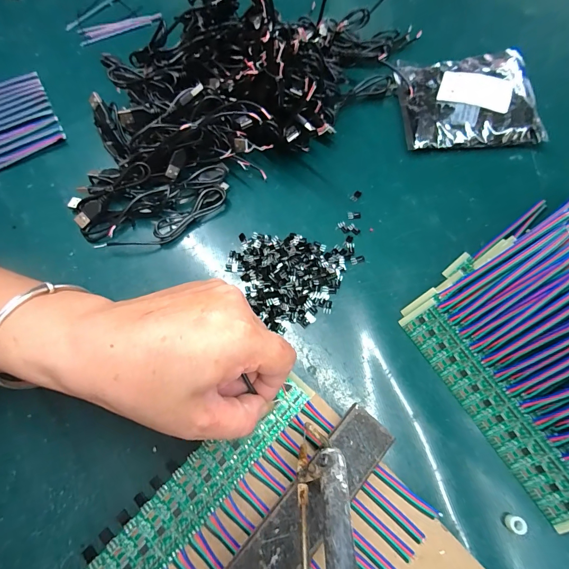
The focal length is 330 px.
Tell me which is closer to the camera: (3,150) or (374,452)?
(374,452)

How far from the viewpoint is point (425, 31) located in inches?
16.23

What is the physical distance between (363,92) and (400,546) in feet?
1.337

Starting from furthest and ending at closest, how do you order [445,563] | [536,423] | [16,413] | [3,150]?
[3,150] > [16,413] > [536,423] > [445,563]

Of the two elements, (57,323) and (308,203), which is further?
(308,203)

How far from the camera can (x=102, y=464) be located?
24.1 cm

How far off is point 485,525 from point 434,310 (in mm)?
144

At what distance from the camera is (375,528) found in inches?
7.51

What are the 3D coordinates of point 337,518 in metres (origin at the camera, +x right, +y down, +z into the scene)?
(0.023, 0.101, 0.144)

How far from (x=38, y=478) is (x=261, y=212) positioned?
0.901 feet

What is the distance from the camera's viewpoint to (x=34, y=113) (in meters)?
0.388

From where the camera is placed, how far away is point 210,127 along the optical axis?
1.049 ft

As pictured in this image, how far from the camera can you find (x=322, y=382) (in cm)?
25.9

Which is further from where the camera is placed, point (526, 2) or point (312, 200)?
point (526, 2)

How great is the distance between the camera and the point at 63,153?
369 mm

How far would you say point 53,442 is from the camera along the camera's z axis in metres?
0.249

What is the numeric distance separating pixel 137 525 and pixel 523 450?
0.825 ft

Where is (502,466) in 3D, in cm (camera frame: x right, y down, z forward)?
(15.0, 12.5, 22.9)

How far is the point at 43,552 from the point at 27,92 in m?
0.476

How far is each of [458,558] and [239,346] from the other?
17.1cm

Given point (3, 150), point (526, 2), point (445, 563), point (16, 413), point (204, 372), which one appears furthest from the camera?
point (526, 2)

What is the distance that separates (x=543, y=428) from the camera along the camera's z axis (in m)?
0.220

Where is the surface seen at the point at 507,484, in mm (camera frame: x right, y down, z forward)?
(151, 135, 225)
